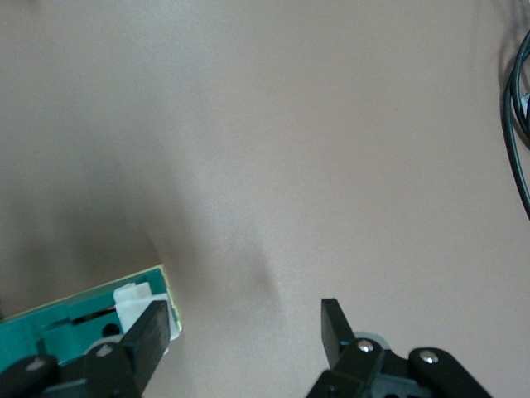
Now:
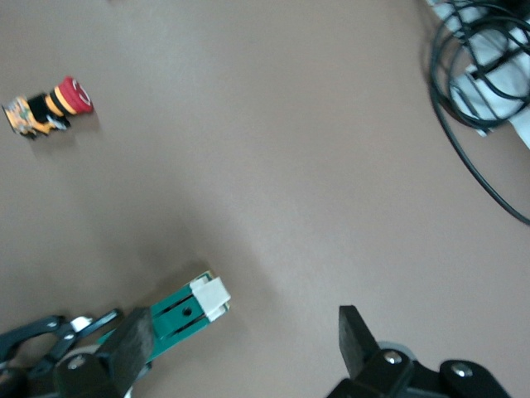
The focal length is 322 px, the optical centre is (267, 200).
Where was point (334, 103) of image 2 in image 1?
[389, 76]
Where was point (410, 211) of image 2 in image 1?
[450, 243]
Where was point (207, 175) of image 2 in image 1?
[195, 122]
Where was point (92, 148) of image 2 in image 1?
[16, 26]
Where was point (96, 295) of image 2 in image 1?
out of view
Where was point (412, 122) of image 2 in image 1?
[475, 131]
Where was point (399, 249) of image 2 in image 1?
[427, 291]
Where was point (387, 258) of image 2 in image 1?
[411, 299]
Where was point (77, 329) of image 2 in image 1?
out of view
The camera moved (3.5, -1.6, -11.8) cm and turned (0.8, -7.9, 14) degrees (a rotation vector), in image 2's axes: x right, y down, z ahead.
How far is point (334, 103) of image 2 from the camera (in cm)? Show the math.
Same point in image 1: (389, 76)
Lens distortion: small
With the camera's turn undone = (389, 76) rotated by (-0.8, 7.9, -14) degrees = (406, 41)
Shift in x = 406 − 334 = 72 px
Pixels from centre = 406 − 267 = 139 px
Depth = (focal length × move right − pixels from centre × move ahead) ÷ shift = (322 × 3.5 − 139 × (-11.8)) ÷ 72 = (1127 − (-1640.2)) ÷ 72 = 2767.2 ÷ 72 = 38.4 cm
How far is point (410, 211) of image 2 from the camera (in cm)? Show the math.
Same point in image 1: (450, 243)
Lens distortion: small
With the camera's turn undone = (450, 243) rotated by (-0.8, 7.9, -14) degrees = (520, 196)
Shift in x = 520 − 410 = 110 px
Pixels from centre = 520 − 267 = 253 px
Depth = (focal length × move right − pixels from centre × move ahead) ÷ shift = (322 × 3.5 − 253 × (-11.8)) ÷ 110 = (1127 − (-2985.4)) ÷ 110 = 4112.4 ÷ 110 = 37.4 cm
